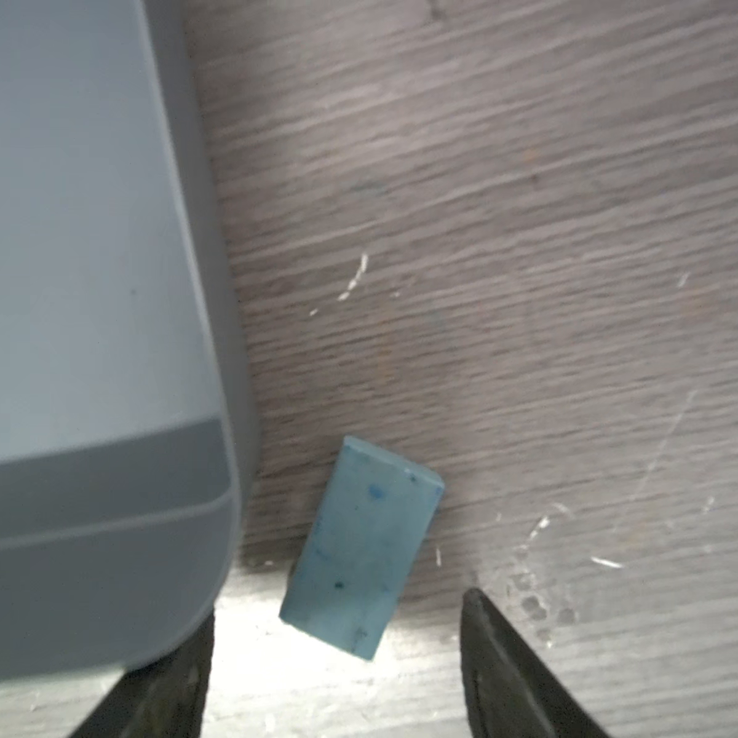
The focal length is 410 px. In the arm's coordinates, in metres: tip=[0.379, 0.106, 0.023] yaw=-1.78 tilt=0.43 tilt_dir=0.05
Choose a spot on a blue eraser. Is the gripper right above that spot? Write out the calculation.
Blue eraser: pixel (363, 545)
Where the gripper would land: (352, 597)
Offset right in the image ≈ 0.003 m
Offset up in the image ≈ 0.012 m
Image right, in the arm's axes = (cos(yaw), sin(yaw)) = (cos(-1.78), sin(-1.78)) = (-0.208, -0.978)
Image up, in the arm's axes = (-sin(yaw), cos(yaw)) = (0.978, -0.208)
Move = offset right × image right + offset up × image up = 0.003 × (-0.208, -0.978) + 0.012 × (0.978, -0.208) = (0.011, -0.005) m
New position = tip + move = (0.379, 0.106) + (0.011, -0.005) = (0.390, 0.101) m
Length of the move = √(0.011² + (-0.005)²) = 0.012 m
Lined up (within 0.02 m)? 0.012 < 0.02, so yes
